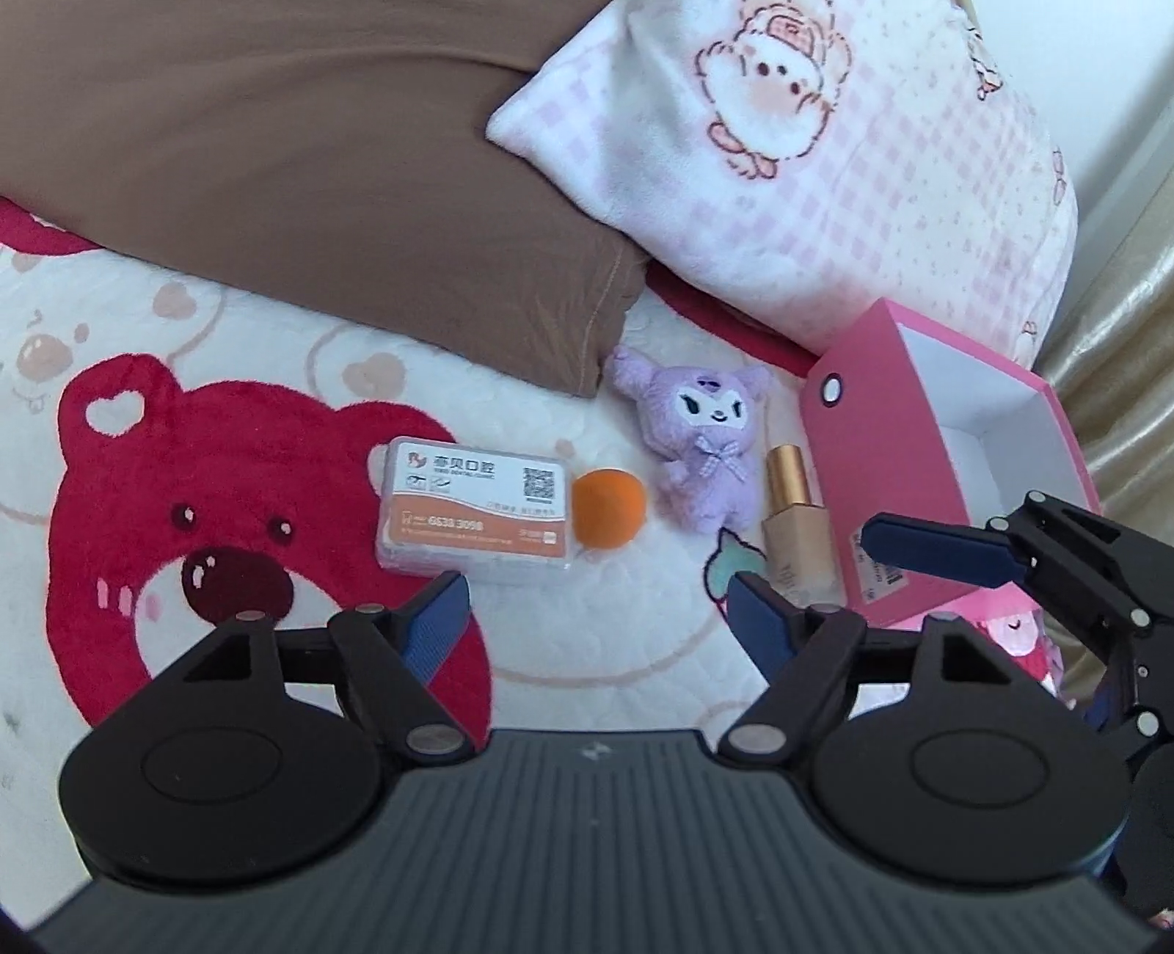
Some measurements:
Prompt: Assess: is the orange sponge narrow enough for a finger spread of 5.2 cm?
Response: Yes

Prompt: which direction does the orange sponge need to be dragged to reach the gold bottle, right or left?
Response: Right

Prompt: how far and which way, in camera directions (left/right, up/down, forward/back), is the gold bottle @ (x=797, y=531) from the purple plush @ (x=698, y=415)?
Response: 6.2 cm right, 6.8 cm down, 0.3 cm forward

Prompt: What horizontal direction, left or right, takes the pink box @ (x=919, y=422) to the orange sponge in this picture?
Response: Left

